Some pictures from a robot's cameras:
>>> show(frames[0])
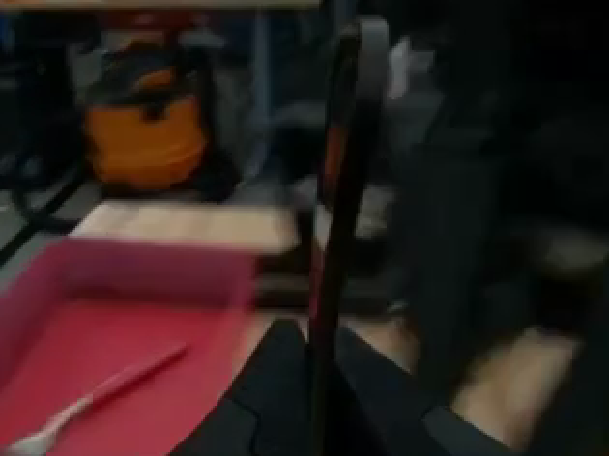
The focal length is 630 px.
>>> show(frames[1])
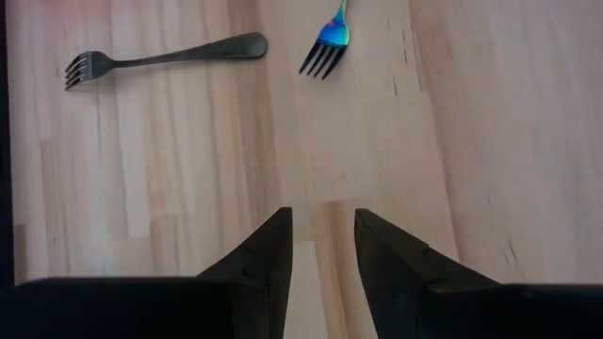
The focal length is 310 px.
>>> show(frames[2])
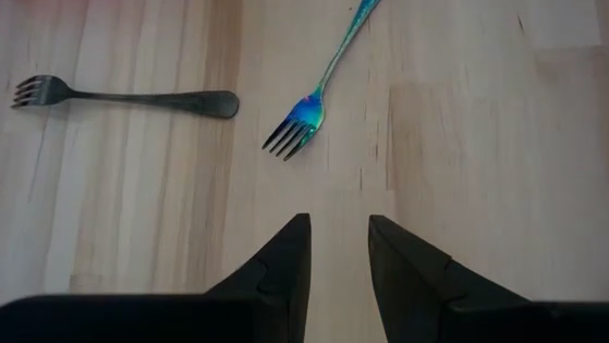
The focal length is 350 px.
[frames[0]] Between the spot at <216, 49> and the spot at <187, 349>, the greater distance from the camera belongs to the spot at <216, 49>.
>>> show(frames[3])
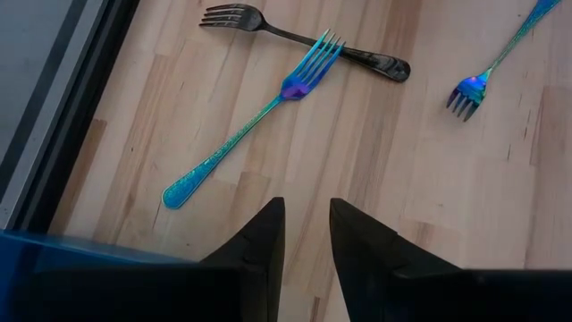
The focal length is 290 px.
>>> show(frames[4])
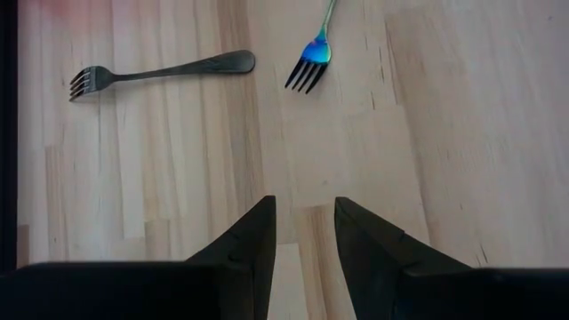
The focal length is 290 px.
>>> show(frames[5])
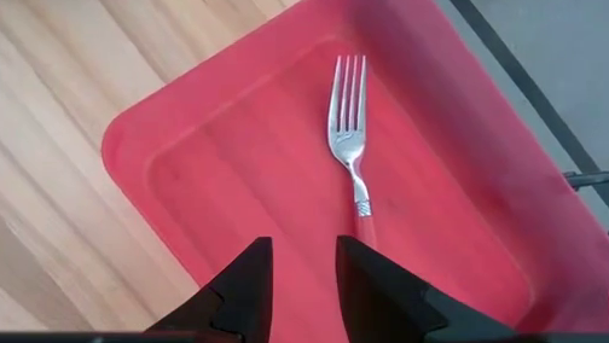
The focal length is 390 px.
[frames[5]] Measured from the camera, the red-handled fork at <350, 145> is 255 millimetres away.
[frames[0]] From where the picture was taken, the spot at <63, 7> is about 2428 millimetres away.
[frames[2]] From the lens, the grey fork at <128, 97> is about 278 millimetres away.
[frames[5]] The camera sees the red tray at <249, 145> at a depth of 240 millimetres.
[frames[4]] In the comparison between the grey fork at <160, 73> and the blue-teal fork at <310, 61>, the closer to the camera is the blue-teal fork.
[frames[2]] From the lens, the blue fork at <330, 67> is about 251 millimetres away.
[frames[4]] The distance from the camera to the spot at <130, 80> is 276 millimetres.
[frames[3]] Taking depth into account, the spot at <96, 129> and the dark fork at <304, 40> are 212 millimetres apart.
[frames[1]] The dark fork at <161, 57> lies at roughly 259 millimetres from the camera.
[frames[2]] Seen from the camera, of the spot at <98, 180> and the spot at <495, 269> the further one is the spot at <98, 180>.
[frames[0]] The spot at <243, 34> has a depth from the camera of 3212 millimetres.
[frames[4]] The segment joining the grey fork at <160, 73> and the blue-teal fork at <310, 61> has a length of 142 millimetres.
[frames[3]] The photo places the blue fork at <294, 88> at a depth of 257 millimetres.
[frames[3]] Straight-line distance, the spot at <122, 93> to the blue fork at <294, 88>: 165 millimetres.
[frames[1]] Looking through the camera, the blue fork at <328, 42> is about 223 millimetres away.
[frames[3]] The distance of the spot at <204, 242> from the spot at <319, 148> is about 125 millimetres.
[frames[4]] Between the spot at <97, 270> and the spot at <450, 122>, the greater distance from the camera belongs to the spot at <450, 122>.
